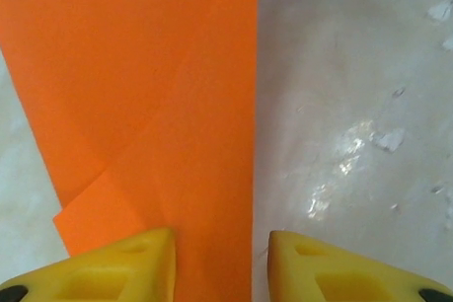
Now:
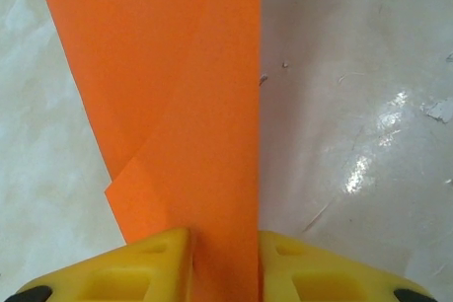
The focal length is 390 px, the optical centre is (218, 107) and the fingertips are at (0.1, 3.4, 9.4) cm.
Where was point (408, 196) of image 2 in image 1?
[358, 220]
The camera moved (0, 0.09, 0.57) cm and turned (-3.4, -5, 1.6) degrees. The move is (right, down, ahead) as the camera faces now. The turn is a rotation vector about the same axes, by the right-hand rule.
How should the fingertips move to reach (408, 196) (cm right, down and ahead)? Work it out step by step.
In image 1: (358, 220)
Lens distortion: small
With the camera's turn undone = (358, 220) rotated by (3.4, 5, -1.6) degrees = (398, 194)
Shift in x = 398 - 408 = -10 px
Pixels from centre = 398 - 218 = 180 px
Depth = (focal length · move right - pixels from centre · move ahead) / shift = (390 · 0 - 180 · 0.57) / (-10) = (0 - 102.6) / (-10) = -102.6 / (-10) = 10.3 cm
Right of the camera = (x - centre x) · depth / focal length = (408 - 218) · 10.3 / 390 = 5.0 cm
Down from the camera = (y - centre y) · depth / focal length = (196 - 107) · 10.3 / 390 = 2.4 cm
Offset = (right, down, depth) - fingertips = (5.0, 2.4, 10.3) - (0.1, 3.4, 9.4) = (4.9, -1.0, 0.9) cm
Between the fingers? maybe
